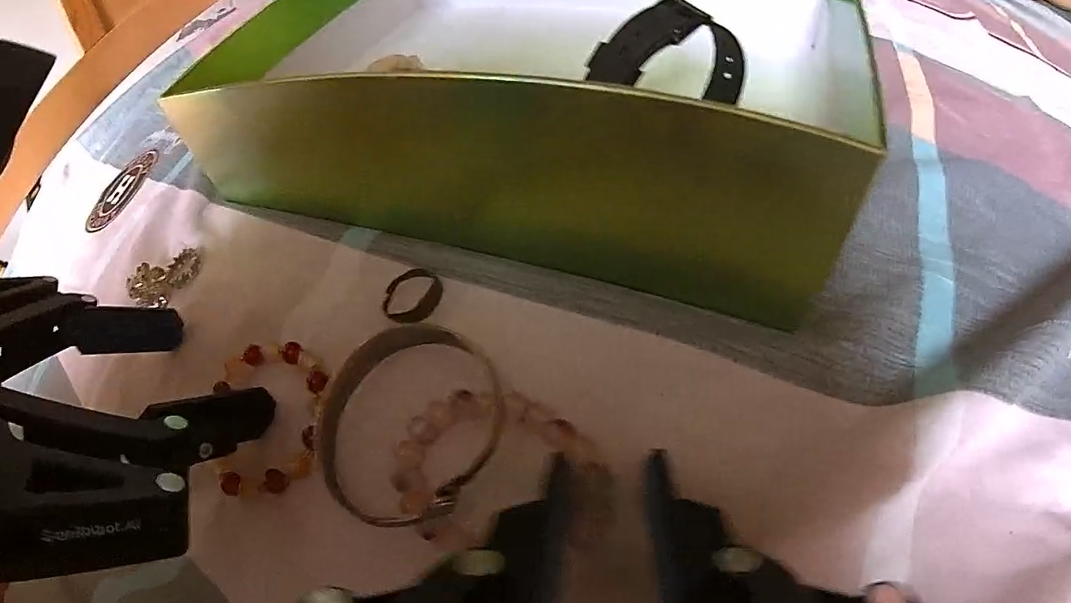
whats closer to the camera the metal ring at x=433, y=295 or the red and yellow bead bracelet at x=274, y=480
the red and yellow bead bracelet

